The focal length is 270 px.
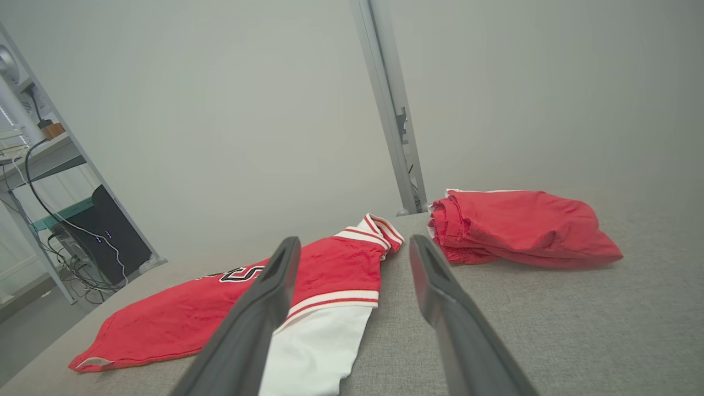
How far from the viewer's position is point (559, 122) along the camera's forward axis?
1.934ft

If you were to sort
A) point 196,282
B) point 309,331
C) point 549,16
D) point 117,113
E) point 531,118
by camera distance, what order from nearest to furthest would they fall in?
1. point 309,331
2. point 196,282
3. point 549,16
4. point 531,118
5. point 117,113

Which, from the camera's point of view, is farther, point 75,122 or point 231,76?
point 75,122

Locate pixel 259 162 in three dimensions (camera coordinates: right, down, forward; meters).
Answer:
(-0.262, -0.101, 0.781)

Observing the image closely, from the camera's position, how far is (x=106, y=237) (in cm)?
136.3

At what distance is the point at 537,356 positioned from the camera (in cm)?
18.8

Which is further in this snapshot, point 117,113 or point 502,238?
point 117,113

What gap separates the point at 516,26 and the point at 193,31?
74.1cm

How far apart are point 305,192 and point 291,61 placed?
344 mm

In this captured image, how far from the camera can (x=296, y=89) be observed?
2.226ft

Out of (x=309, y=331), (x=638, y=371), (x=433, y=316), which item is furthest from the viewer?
(x=309, y=331)

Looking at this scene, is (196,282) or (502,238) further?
(196,282)

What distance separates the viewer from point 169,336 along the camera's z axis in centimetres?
32.0

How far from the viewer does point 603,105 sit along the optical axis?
553mm

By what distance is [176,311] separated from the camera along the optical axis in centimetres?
33.2

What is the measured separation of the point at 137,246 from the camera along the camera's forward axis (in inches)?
58.86

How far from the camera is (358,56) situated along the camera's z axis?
62.1 centimetres

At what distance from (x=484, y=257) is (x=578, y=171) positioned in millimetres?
542

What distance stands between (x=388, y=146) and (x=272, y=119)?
1.033ft

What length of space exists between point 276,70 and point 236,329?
71.0 cm

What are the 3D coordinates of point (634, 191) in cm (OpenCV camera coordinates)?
(37.1, -0.9, 33.8)

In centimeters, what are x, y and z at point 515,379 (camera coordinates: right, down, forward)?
(3.4, 3.7, 5.4)

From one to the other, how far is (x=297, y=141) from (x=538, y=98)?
1.894ft
